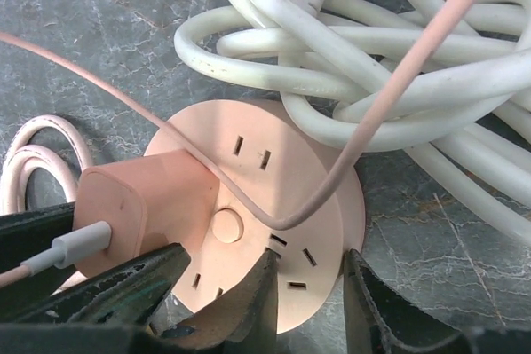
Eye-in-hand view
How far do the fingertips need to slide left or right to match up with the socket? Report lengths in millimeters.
13 mm to the left

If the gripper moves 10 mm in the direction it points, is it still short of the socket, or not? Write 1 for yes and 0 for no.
1

